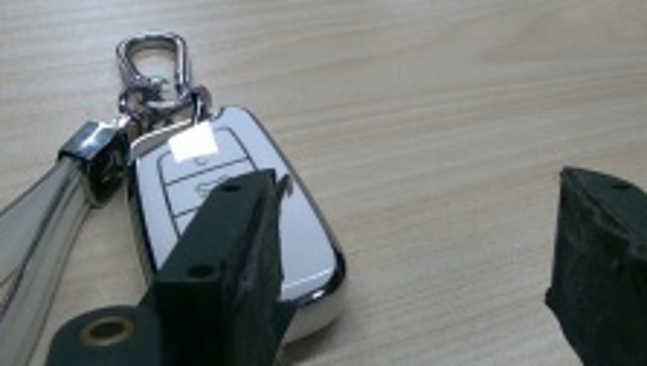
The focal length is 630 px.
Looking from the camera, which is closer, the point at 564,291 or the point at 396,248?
the point at 564,291

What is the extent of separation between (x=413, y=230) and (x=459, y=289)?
0.066 ft

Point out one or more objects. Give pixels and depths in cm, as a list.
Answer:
- fob [192,164]: 15.6 cm

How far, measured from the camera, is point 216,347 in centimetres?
7.2

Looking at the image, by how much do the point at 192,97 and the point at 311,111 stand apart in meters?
0.04

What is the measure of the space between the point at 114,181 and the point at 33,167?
0.96 inches

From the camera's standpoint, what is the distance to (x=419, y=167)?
18.0 cm

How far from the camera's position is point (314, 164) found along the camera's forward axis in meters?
0.18

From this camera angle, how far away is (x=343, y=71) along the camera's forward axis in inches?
8.28

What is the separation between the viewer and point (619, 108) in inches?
8.14

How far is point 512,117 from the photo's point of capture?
19.9cm

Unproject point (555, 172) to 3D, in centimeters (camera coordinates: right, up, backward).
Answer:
(6.9, 0.3, -18.2)

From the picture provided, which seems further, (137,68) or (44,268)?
(137,68)

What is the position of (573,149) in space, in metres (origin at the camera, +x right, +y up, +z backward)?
(0.078, 0.010, -0.190)

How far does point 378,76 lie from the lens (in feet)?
0.69

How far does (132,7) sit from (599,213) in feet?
0.63

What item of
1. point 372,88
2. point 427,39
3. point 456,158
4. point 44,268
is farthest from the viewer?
point 427,39

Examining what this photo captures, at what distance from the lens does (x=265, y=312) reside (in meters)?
0.09
